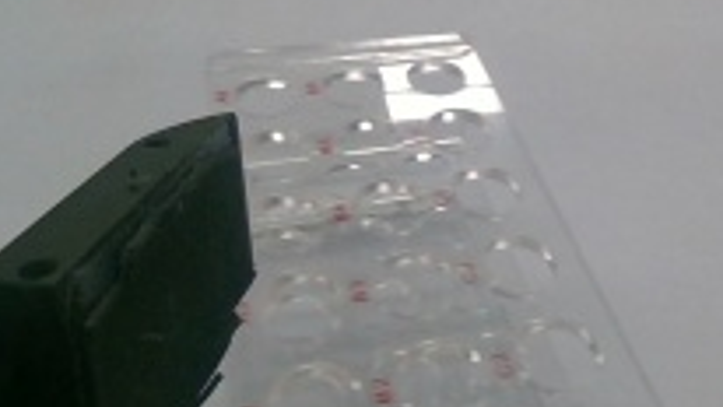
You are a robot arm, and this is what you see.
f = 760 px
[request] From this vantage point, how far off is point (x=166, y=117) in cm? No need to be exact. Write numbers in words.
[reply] Thirty-two centimetres
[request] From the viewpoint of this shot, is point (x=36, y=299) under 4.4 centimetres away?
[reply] No
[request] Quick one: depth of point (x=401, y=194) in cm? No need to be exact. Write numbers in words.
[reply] Nineteen centimetres
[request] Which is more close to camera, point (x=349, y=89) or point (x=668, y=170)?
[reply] Point (x=349, y=89)
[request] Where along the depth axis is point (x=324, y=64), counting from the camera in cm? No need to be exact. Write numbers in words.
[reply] Twenty-two centimetres
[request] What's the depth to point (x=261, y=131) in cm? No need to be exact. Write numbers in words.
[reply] Twenty centimetres
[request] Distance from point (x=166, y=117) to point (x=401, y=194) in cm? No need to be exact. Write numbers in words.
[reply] Sixteen centimetres
